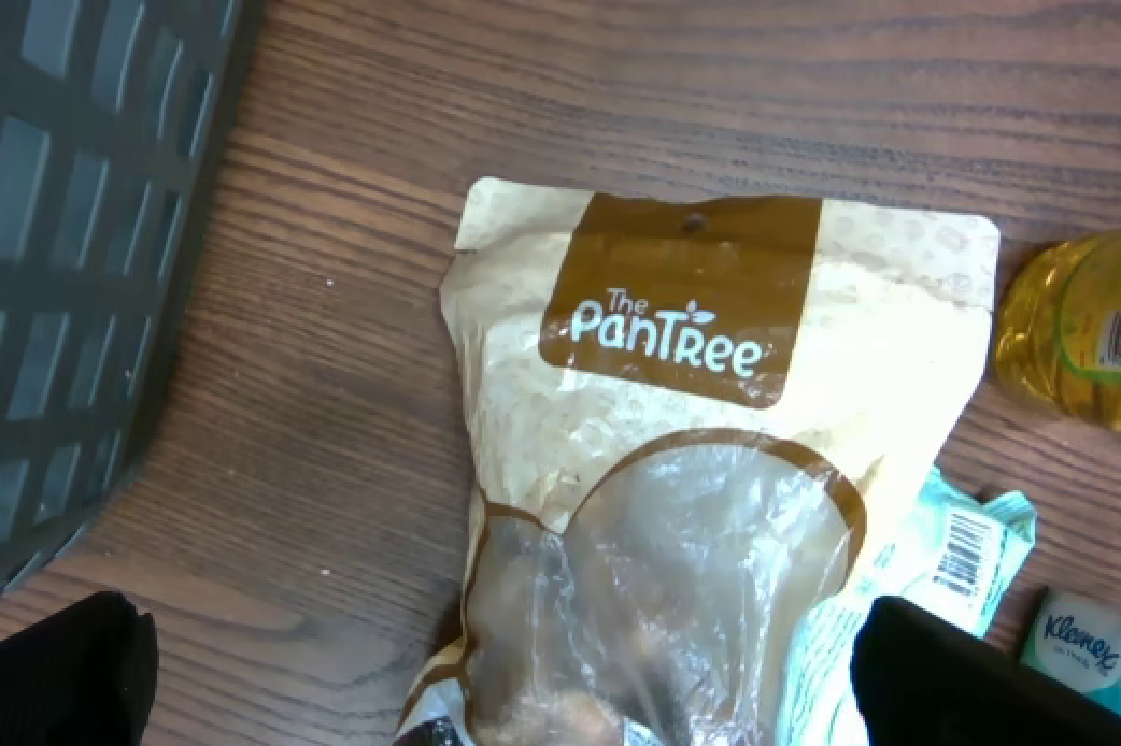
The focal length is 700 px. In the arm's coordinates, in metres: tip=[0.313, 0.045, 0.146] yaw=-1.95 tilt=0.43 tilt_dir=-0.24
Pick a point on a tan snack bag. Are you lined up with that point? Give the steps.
Tan snack bag: at (719, 347)
Spot straight below the gripper: (502, 491)
Gap right in the picture ≈ 0.060 m
Gap up in the picture ≈ 0.043 m
Picture right, in the arm's axes = (cos(yaw), sin(yaw)) = (cos(-1.95), sin(-1.95)) = (-0.370, -0.929)
Picture up, in the arm's axes = (-sin(yaw), cos(yaw)) = (0.929, -0.370)
Move = gap right × picture right + gap up × picture up = 0.060 × (-0.370, -0.929) + 0.043 × (0.929, -0.370) = (0.018, -0.072) m
Goal = tip + move = (0.313, 0.045) + (0.018, -0.072) = (0.331, -0.027) m
Length of the move = √(0.018² + (-0.072)²) = 0.074 m
Lined up (within 0.02 m)? 0.074 ≥ 0.02, so no
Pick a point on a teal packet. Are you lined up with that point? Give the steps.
Teal packet: at (947, 562)
Spot straight below the gripper: (502, 491)
Gap right in the picture ≈ 0.138 m
Gap up in the picture ≈ -0.022 m
Picture right, in the arm's axes = (cos(yaw), sin(yaw)) = (cos(-1.95), sin(-1.95)) = (-0.370, -0.929)
Picture up, in the arm's axes = (-sin(yaw), cos(yaw)) = (0.929, -0.370)
Move = gap right × picture right + gap up × picture up = 0.138 × (-0.370, -0.929) + (-0.022) × (0.929, -0.370) = (-0.071, -0.120) m
Goal = tip + move = (0.313, 0.045) + (-0.071, -0.120) = (0.242, -0.075) m
Length of the move = √((-0.071)² + (-0.120)²) = 0.139 m
Lined up (within 0.02 m)? 0.139 ≥ 0.02, so no
